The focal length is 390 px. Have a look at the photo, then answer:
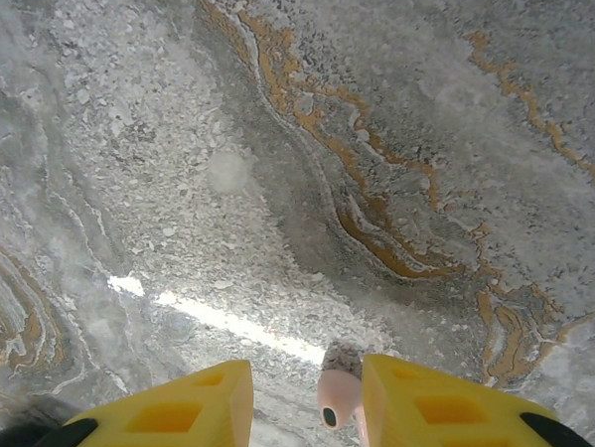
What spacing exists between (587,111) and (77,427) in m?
0.121

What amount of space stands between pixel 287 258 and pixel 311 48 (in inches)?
2.22

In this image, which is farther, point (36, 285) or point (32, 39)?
point (36, 285)

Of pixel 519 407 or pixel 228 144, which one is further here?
pixel 228 144

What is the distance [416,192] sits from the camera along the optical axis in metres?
0.100

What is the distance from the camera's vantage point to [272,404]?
0.127 meters

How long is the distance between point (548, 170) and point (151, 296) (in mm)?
119

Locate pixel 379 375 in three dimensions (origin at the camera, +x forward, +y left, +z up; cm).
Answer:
(7.7, -1.7, -3.1)

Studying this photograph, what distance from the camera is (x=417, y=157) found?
0.098 meters

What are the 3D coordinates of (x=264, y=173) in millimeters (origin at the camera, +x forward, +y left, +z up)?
(107, 9, 14)

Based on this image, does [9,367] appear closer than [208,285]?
No

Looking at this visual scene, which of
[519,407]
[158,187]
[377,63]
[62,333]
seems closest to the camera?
[519,407]

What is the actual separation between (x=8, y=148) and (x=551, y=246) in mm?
160

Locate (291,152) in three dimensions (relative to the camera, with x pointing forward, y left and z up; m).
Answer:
(0.104, 0.002, 0.019)

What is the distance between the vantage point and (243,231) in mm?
113

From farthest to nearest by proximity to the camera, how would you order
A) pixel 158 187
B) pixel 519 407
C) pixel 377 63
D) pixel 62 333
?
1. pixel 62 333
2. pixel 158 187
3. pixel 377 63
4. pixel 519 407

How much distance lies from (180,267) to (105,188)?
3.3 cm

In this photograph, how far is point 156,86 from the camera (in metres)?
0.107

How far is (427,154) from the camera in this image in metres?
0.097

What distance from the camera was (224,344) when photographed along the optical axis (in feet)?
0.409

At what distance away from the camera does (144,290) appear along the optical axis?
0.125 meters

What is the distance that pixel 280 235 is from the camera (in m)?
0.111
